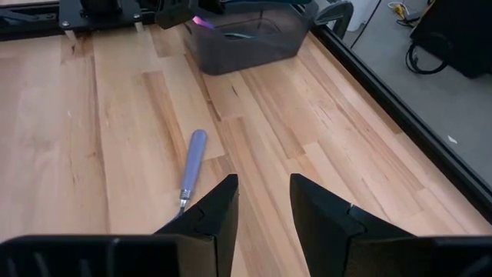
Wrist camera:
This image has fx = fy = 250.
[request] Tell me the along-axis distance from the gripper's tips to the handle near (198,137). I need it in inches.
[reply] About 7.6 in
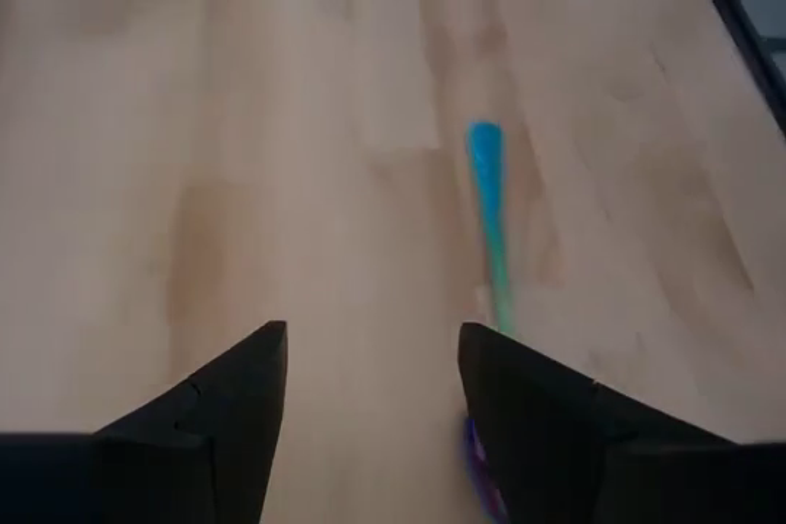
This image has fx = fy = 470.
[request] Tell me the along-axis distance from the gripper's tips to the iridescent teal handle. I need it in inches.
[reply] About 6.7 in
